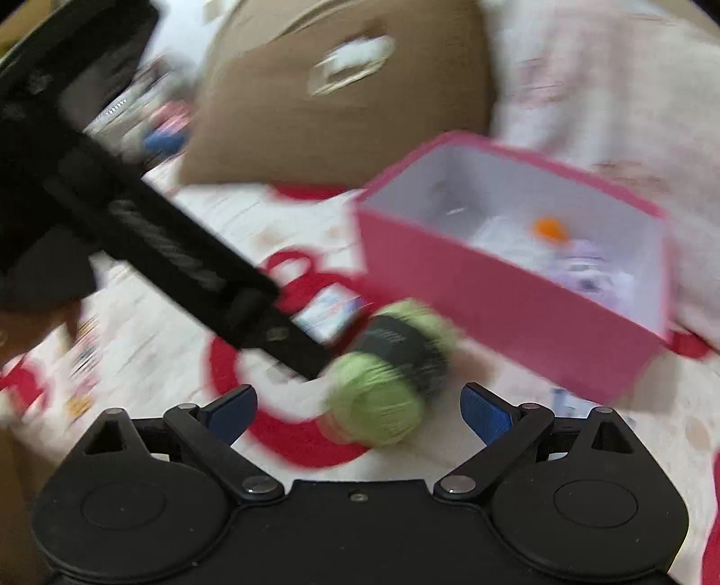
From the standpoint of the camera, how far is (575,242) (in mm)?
342

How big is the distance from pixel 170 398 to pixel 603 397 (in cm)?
40.9

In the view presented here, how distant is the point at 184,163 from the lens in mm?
612

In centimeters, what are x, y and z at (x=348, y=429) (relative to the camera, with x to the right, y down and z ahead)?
(-0.8, 8.4, 23.3)

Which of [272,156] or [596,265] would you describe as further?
[272,156]

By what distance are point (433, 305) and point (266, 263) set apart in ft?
0.789

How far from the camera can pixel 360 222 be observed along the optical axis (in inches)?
11.50

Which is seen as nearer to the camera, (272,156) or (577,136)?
(577,136)

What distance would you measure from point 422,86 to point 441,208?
0.175m

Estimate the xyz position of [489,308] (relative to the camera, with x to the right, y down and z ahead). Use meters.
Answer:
(0.104, -0.004, 0.254)

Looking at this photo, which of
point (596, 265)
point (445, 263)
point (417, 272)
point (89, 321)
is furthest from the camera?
point (89, 321)

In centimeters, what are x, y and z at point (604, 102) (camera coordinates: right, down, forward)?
(27.6, -23.7, 24.4)

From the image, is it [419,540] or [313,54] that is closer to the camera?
[419,540]

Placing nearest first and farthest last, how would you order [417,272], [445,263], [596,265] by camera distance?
1. [445,263]
2. [417,272]
3. [596,265]

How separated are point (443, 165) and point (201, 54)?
1.094 m

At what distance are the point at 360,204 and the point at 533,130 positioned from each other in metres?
0.247

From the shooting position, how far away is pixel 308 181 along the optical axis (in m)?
0.510

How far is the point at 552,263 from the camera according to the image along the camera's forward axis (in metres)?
0.336

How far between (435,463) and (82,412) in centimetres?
38.9

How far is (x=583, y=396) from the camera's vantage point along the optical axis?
233 millimetres

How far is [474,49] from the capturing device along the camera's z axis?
0.328 meters

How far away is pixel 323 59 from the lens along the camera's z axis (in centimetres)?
44.4

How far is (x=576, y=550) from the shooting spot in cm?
3.4
